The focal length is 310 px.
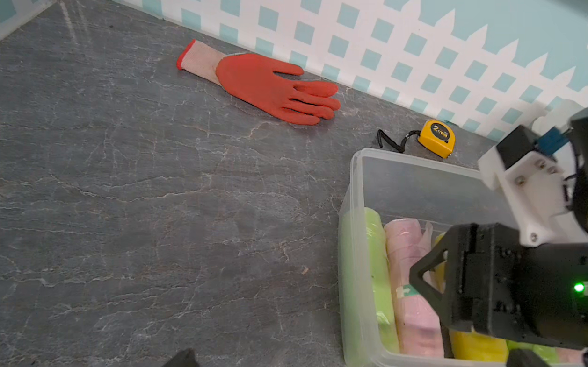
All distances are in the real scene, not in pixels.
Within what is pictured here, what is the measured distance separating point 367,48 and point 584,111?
456 mm

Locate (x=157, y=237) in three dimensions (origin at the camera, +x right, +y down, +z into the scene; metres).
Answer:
(-0.126, 0.049, 0.326)

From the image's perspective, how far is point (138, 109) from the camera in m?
0.416

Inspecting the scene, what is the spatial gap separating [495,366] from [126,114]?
1.455 ft

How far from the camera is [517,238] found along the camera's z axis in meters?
0.178

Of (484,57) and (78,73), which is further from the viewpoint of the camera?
(484,57)

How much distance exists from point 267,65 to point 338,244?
0.285 metres

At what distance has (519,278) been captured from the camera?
0.549 feet

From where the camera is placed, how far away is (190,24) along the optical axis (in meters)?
0.576

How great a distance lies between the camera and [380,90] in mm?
583

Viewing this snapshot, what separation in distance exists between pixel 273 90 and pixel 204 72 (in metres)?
0.096

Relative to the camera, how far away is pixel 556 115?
17.39 inches

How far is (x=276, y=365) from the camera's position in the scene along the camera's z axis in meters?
0.276

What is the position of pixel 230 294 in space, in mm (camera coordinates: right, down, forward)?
(-56, 98, 306)

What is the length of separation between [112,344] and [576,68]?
730 mm

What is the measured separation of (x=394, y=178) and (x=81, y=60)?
1.326 ft

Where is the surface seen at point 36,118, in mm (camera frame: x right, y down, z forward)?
(-259, -62, 380)

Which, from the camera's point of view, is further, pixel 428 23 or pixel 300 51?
pixel 300 51

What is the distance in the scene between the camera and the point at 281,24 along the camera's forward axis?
0.539 meters

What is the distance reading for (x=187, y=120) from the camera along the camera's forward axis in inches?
16.57

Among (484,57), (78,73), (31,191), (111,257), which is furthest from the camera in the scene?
(484,57)

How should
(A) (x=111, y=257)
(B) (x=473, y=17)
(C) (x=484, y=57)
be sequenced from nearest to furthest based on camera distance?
(A) (x=111, y=257)
(B) (x=473, y=17)
(C) (x=484, y=57)

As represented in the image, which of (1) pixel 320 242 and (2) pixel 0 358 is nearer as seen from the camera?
(2) pixel 0 358
